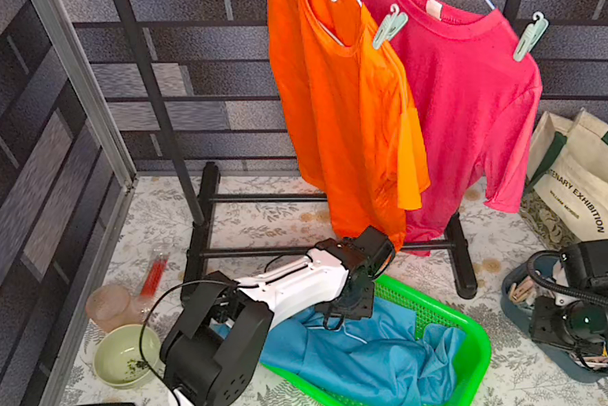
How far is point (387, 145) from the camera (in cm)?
73.4
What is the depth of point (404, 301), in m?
0.926
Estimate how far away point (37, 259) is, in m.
0.911
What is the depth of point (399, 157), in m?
0.677
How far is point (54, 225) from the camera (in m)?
0.967
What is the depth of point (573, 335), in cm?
67.4
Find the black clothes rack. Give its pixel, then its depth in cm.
(457, 224), 111.3 cm
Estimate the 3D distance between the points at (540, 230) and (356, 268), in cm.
58.7
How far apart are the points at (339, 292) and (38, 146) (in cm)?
64.2
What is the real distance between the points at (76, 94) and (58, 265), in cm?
36.4
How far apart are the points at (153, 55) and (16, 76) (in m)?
0.256
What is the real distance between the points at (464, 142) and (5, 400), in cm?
87.8
